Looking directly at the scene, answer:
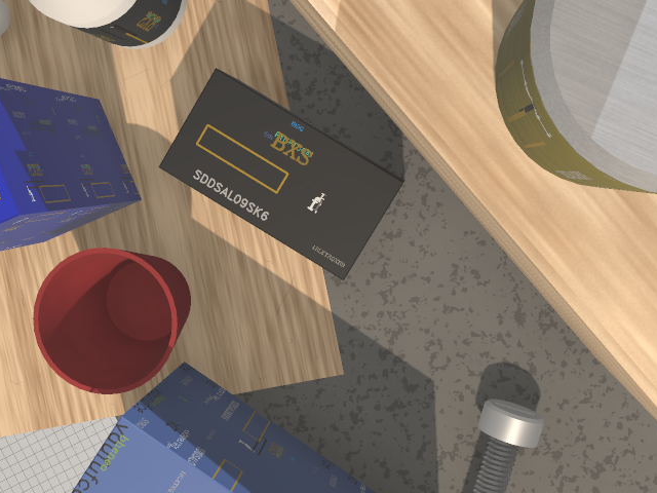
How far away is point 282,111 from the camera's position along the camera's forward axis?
1.925ft

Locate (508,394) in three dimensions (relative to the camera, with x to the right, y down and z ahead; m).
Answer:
(0.116, 0.095, 0.661)

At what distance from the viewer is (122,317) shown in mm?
673

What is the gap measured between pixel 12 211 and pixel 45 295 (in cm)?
13.7

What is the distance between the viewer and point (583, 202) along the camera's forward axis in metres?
0.349

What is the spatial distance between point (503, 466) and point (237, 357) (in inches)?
7.22

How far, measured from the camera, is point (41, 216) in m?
0.503

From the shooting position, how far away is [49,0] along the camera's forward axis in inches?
20.89

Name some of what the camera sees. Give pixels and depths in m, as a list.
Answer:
- cup (110, 318): 0.672 m

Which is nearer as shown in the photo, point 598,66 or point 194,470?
point 598,66

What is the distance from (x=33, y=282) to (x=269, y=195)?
19.4 centimetres

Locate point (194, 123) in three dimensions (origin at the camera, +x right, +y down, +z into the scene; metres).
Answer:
(-0.078, -0.071, 0.591)

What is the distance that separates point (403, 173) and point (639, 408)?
0.211 m

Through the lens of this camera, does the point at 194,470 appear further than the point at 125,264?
No

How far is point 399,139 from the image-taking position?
65.4 cm

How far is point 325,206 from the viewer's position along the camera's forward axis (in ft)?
1.932

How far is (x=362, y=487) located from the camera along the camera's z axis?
2.181 ft

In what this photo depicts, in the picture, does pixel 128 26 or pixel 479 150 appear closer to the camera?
pixel 479 150
